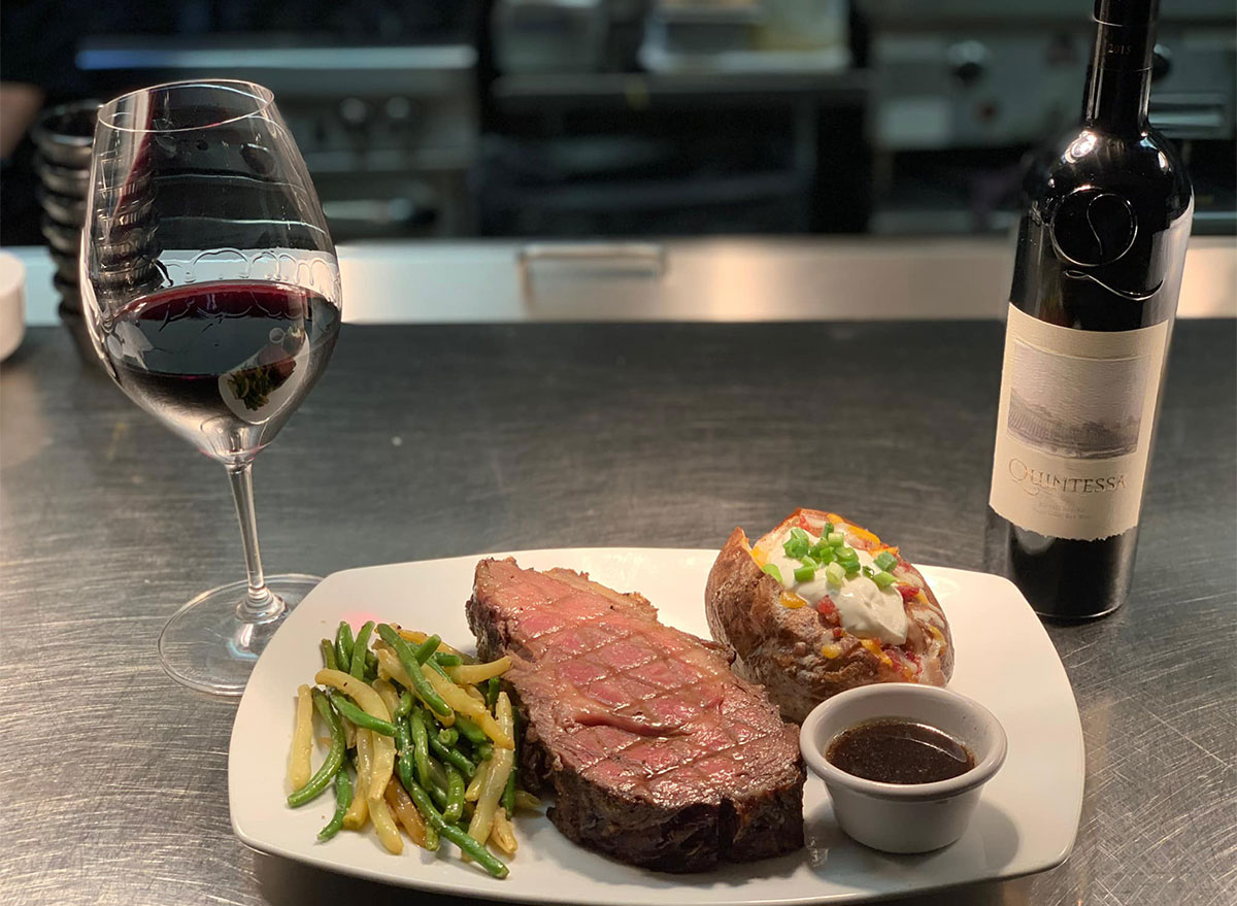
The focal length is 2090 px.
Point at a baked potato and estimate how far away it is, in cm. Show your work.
Position in the image: (824, 611)
Opposite edges: (707, 581), (953, 644)
Span in pixels = √((953 - 707)² + (644 - 581)²) = 254 px
True span ≈ 9.0 cm
Distance = focal length × true span / span in pixels = 2090 × 9.0 / 254 = 74.1 cm
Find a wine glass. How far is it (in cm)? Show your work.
Position in the image: (209, 312)
Opposite edges: (194, 85), (239, 694)
Span in pixels = √((239 - 194)² + (694 - 85)²) = 611 px
True span ≈ 21.8 cm
Distance = focal length × true span / span in pixels = 2090 × 21.8 / 611 = 74.6 cm
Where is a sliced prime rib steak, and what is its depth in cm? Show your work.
Position in the image: (638, 726)
Opposite edges: (475, 577), (777, 854)
Span in pixels = √((777 - 475)² + (854 - 577)²) = 410 px
True span ≈ 13.6 cm
Distance = focal length × true span / span in pixels = 2090 × 13.6 / 410 = 69.3 cm
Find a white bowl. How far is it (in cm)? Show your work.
Position in the image: (903, 800)
Opposite edges: (799, 747), (995, 772)
Span in pixels = √((995 - 799)² + (772 - 747)²) = 198 px
True span ≈ 6.3 cm
Distance = focal length × true span / span in pixels = 2090 × 6.3 / 198 = 66.5 cm
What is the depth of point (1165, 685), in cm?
78.4
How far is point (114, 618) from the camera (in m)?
0.84
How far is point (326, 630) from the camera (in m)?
0.78
